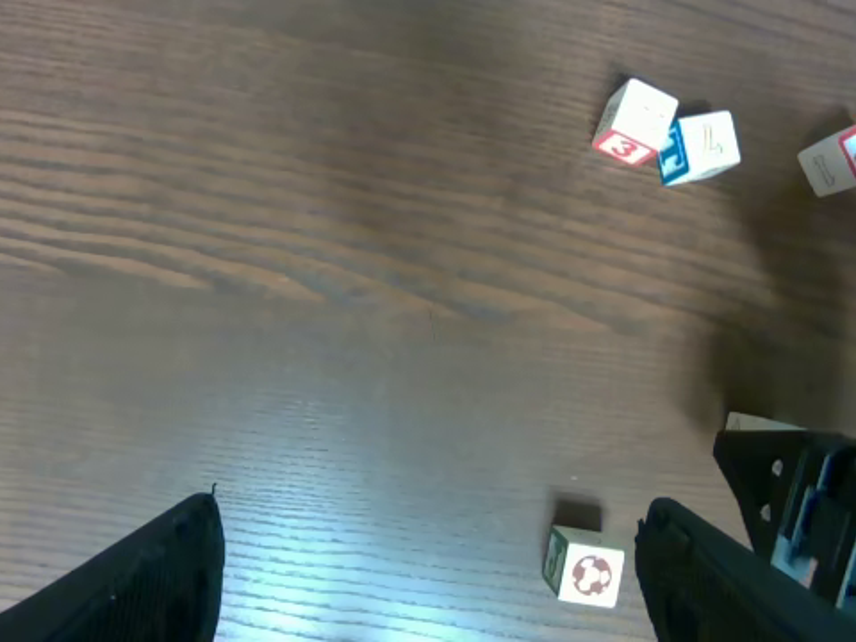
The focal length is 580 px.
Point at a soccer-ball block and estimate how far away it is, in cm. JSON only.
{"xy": [584, 560], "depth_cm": 28.9}
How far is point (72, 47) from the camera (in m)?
0.30
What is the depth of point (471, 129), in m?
0.32
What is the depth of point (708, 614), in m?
0.07
